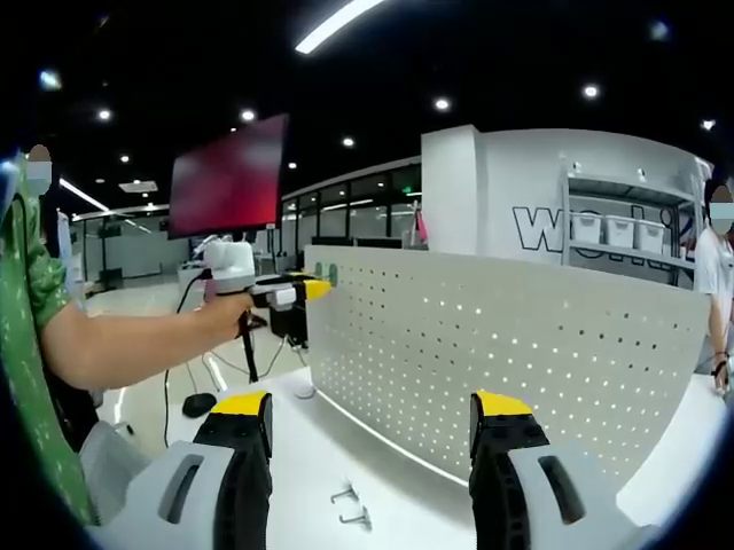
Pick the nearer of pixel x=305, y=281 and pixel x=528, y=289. Pixel x=528, y=289.
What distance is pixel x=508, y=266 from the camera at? Approximately 235 mm.
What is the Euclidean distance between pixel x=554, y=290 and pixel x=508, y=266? Approximately 60 mm.
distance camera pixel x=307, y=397 Approximately 547 mm.
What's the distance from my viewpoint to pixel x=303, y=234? Approximately 5563 mm.
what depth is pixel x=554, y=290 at Approximately 198 mm.
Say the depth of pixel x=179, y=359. Approximately 245 mm.
